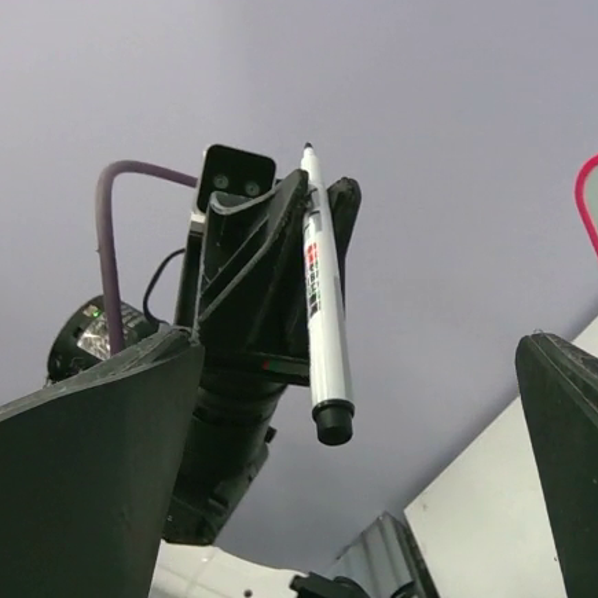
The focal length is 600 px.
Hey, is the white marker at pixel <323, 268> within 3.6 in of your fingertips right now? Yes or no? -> yes
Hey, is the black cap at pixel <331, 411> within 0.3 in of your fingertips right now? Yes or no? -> no
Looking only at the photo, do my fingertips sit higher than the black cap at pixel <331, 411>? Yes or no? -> yes
